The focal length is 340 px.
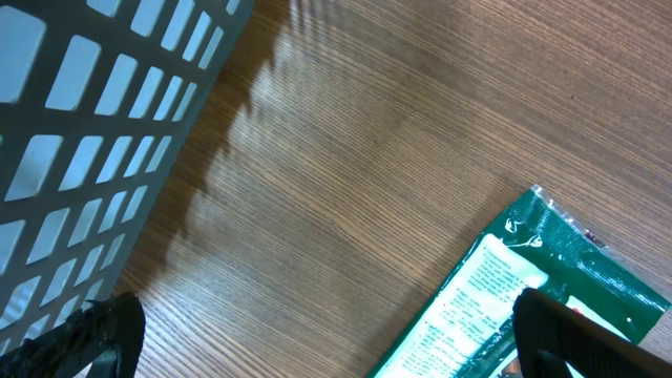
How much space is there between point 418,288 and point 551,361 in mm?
188

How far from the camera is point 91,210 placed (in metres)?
0.187

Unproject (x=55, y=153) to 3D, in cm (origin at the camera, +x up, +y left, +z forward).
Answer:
(1.5, 11.5, 13.8)

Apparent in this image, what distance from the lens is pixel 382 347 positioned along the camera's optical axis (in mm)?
268

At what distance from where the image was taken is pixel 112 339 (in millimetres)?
76

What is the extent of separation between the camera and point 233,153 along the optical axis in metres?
0.265

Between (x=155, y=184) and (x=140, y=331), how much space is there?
19.2cm

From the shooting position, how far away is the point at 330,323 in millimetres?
270

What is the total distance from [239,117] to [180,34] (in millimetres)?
90

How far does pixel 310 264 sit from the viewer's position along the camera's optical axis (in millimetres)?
267

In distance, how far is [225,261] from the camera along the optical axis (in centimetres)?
27.4

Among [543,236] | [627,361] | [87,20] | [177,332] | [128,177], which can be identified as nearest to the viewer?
[627,361]

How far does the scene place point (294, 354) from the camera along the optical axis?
27.5cm

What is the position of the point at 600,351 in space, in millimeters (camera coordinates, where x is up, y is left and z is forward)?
(-31, -50, 65)

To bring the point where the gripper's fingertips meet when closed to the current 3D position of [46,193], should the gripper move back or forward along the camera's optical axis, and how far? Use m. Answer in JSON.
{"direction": "forward", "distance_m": 0.051}

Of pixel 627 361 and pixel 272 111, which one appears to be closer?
pixel 627 361

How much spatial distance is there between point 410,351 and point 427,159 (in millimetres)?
143

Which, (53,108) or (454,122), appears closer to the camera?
(53,108)

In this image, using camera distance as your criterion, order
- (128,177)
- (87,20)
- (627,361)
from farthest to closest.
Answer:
(128,177)
(87,20)
(627,361)

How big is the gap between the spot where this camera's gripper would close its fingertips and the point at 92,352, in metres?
0.056

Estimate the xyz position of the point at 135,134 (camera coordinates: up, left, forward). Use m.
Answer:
(0.031, 0.112, 0.189)

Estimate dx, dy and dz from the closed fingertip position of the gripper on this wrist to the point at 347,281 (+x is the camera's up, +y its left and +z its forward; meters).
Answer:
(-0.038, -0.009, 0.171)

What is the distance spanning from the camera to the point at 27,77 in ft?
0.356

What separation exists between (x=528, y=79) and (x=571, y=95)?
0.032 meters

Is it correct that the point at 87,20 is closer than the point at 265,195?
Yes

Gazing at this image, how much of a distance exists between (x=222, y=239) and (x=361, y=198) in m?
0.116

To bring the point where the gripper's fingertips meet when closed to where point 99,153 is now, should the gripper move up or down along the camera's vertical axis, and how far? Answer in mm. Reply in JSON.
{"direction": "up", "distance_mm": 51}
